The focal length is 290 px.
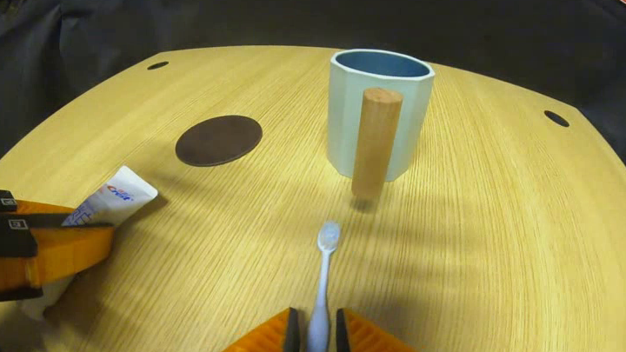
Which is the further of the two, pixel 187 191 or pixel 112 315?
pixel 187 191

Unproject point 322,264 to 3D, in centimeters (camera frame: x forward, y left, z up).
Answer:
(17.7, -0.6, -6.4)

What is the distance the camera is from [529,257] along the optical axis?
17.5cm

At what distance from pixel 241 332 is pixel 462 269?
15.6 centimetres

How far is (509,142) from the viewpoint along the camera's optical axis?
304mm

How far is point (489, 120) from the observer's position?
0.345 m

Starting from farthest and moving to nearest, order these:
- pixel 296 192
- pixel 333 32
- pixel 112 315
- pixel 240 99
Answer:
pixel 333 32, pixel 240 99, pixel 296 192, pixel 112 315

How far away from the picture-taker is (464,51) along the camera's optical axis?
19.12 inches

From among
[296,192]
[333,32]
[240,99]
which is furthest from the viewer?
[333,32]

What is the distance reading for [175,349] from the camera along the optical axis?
127 millimetres

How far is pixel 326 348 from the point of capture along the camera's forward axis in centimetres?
12.6

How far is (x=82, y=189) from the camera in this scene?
0.805 ft

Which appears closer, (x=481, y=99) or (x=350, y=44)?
(x=481, y=99)

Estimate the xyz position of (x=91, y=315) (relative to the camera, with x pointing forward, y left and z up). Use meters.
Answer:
(0.137, 0.164, -0.107)

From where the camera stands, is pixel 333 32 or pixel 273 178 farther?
pixel 333 32

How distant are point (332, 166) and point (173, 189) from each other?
14.7 cm

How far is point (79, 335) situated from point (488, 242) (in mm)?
327

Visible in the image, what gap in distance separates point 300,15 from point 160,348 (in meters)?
0.688

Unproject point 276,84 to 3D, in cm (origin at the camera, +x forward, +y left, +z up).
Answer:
(41.7, 5.3, 16.0)

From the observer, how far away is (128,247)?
187 mm

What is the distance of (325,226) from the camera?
201 mm

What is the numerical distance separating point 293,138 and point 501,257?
233 mm

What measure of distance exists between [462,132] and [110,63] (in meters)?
0.771
